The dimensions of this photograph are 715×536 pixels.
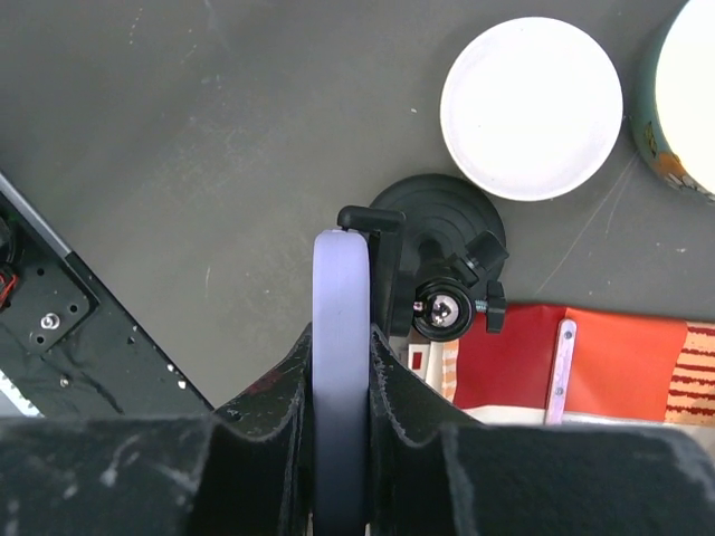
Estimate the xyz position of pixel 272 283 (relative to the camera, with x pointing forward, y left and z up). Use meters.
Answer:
(0.357, 0.069, -0.009)

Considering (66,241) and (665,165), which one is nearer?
(665,165)

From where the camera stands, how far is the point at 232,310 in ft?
1.185

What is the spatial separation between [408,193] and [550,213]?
11.4cm

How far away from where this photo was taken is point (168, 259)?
360 millimetres

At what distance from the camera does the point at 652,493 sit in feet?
0.102

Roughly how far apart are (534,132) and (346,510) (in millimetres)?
264

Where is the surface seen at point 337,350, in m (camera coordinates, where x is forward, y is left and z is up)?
(0.088, 0.004, -0.016)

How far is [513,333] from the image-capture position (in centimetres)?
34.4

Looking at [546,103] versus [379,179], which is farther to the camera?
[379,179]

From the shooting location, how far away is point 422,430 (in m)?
0.065

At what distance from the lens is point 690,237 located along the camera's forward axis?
340 millimetres

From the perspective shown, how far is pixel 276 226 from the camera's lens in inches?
13.90

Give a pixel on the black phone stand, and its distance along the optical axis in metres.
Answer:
[430,218], 0.330 metres

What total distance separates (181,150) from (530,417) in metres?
0.356

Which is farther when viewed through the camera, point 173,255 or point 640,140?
point 173,255

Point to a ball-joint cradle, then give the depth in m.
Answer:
(447, 307), 0.248 m

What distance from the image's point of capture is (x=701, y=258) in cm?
34.1

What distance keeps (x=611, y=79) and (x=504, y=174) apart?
0.284ft
